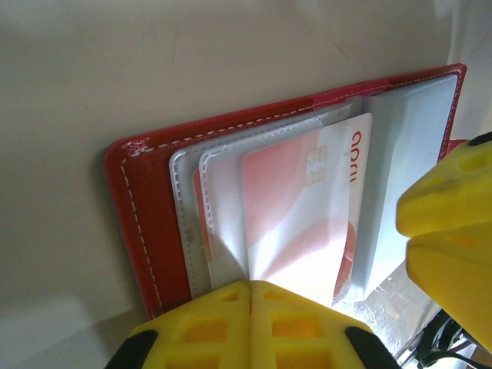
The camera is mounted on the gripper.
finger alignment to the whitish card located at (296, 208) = Right 0.5 inches / up 1.0 inches.
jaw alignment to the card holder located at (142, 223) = Left 1.0 inches / up 1.4 inches.
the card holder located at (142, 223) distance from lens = 2.6 inches.
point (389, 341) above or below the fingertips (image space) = Below.
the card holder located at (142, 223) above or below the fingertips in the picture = Above.
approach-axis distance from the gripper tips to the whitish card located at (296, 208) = 0.4 inches.
